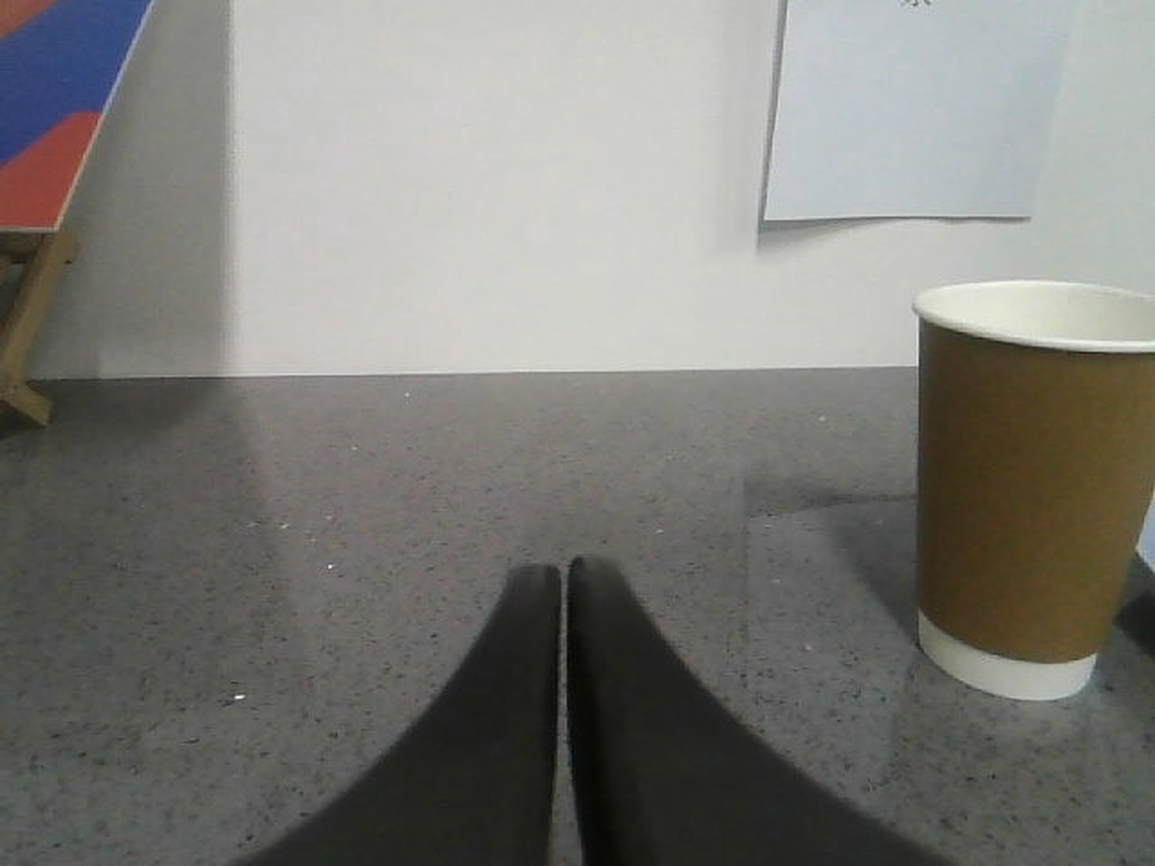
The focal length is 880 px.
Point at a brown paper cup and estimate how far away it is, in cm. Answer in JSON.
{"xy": [1036, 370], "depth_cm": 27.0}
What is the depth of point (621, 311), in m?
0.684
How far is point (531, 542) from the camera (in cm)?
42.2
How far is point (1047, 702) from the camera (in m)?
0.308
